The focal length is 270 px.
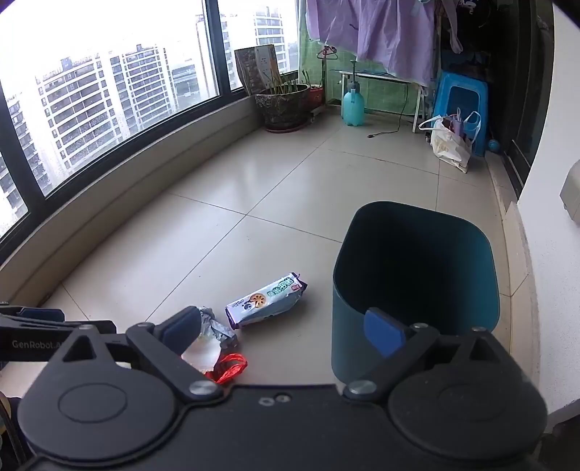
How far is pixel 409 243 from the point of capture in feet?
1.337

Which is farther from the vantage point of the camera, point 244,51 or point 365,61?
point 244,51

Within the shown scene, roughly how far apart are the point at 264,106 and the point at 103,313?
4.022 ft

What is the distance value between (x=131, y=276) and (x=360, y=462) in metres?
0.833

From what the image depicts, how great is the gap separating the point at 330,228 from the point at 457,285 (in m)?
0.453

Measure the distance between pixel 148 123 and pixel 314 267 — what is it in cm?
91.6

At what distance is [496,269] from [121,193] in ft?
4.210

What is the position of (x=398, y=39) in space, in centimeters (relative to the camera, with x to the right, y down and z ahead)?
(55.0, -98.3, 91.9)

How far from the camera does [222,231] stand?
821mm

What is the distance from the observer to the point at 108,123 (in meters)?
0.801

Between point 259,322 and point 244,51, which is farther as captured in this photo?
point 244,51

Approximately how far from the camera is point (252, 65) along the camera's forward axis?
4.377 ft

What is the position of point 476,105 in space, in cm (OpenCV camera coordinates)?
(98.1, -71.4, 97.4)

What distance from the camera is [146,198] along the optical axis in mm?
986

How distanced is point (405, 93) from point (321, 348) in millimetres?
1583

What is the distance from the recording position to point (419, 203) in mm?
846

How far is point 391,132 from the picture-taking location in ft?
4.304

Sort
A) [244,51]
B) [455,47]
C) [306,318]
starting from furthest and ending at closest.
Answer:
1. [244,51]
2. [455,47]
3. [306,318]

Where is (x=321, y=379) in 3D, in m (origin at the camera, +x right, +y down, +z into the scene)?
(0.074, 0.263, 0.484)

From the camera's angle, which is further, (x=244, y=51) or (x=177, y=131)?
(x=244, y=51)

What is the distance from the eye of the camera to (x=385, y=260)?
0.428 meters

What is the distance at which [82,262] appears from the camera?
0.783 metres

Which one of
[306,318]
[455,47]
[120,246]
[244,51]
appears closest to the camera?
[306,318]
